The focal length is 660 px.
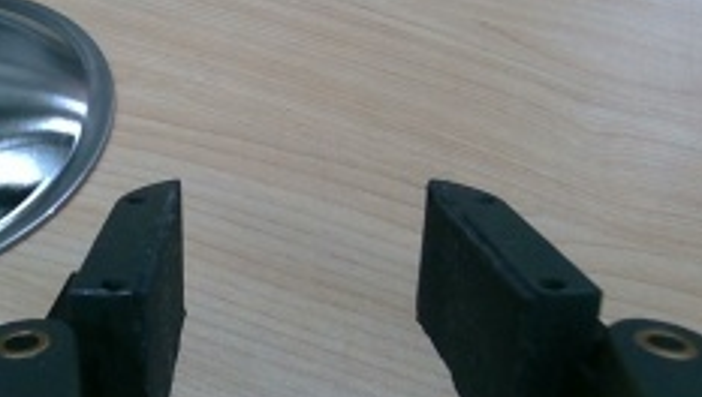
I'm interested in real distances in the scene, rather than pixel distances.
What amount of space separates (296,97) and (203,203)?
0.060 metres

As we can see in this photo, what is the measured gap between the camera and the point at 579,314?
7.6 centimetres

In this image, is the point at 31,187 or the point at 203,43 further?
the point at 203,43

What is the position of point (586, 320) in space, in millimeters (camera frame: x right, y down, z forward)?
(25, 13, 76)

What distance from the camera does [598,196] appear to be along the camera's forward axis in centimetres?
24.1

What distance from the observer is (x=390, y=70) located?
0.265 metres

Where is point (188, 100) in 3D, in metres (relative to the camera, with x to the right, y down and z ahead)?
(-0.062, -0.037, 0.241)

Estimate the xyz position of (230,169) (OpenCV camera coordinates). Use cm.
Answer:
(-4.2, -1.0, 22.5)

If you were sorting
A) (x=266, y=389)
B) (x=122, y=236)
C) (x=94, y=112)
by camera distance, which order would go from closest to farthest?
(x=122, y=236) → (x=266, y=389) → (x=94, y=112)

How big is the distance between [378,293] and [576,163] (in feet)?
0.308

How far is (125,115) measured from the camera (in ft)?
0.765

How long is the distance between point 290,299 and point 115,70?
119 millimetres

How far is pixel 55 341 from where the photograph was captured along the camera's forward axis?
2.60 inches

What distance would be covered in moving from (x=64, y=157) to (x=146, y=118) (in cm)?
3.4

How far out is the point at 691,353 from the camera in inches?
2.87

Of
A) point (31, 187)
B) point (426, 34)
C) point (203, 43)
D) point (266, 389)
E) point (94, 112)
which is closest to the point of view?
point (266, 389)

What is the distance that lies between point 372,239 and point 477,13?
13.0 cm

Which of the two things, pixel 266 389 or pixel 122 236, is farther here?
pixel 266 389

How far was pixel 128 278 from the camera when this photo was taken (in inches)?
2.89

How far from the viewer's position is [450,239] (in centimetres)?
9.4

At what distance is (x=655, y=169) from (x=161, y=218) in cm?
21.1

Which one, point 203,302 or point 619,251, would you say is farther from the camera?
point 619,251

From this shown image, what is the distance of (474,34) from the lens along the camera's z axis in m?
0.285
